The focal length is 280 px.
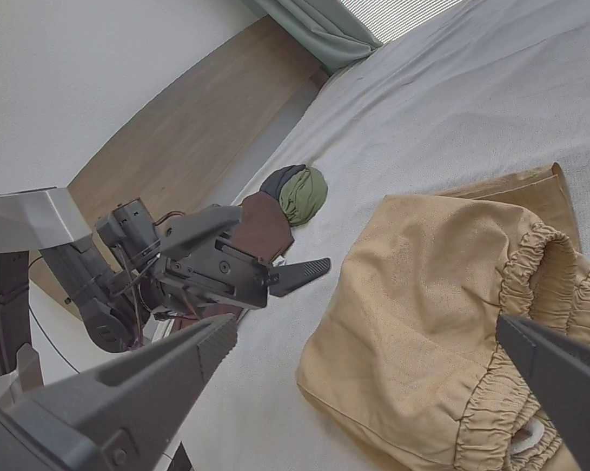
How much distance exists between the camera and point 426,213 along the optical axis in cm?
24.2

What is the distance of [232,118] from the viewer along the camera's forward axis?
3.573ft

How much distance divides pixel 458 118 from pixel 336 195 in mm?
247

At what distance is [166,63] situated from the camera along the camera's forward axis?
0.991m

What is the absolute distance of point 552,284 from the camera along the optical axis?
0.397 ft

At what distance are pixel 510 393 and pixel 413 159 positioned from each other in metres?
0.326

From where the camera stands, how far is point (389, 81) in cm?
63.9

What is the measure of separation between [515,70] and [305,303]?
1.516 ft

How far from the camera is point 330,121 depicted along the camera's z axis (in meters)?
0.773

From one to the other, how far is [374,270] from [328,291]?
119 mm

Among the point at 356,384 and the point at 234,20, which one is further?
the point at 234,20

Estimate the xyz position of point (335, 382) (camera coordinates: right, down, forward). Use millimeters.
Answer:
(27, 116, 214)

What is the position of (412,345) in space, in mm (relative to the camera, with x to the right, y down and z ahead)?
(75, 77, 175)

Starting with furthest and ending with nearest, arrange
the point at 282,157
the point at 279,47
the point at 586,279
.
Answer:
the point at 279,47 → the point at 282,157 → the point at 586,279

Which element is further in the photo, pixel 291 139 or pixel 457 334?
pixel 291 139

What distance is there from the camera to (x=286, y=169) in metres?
0.667

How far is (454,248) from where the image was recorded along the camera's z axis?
197mm

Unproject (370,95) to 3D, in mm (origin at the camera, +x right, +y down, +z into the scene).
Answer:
(193, -376, 673)

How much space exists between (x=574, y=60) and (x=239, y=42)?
1282 mm

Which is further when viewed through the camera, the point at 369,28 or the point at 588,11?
the point at 369,28

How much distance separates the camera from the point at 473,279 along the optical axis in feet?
0.575

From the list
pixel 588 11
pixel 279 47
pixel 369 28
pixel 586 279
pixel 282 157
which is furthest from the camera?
pixel 279 47

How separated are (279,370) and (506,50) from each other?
611 millimetres
